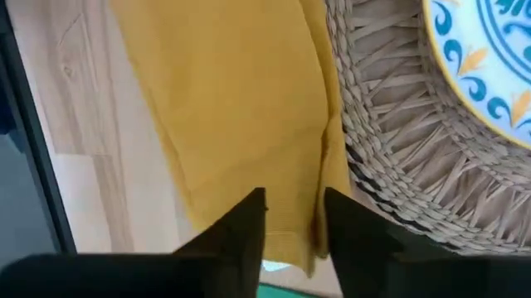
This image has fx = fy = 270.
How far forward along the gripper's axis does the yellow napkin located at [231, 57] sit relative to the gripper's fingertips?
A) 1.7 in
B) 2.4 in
B)

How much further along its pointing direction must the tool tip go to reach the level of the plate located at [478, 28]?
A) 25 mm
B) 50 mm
B)

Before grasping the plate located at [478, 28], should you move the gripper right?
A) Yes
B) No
A)

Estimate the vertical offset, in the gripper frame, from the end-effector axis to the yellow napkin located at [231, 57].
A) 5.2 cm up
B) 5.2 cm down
A)

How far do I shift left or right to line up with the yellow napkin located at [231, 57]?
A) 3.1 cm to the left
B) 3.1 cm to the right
A)

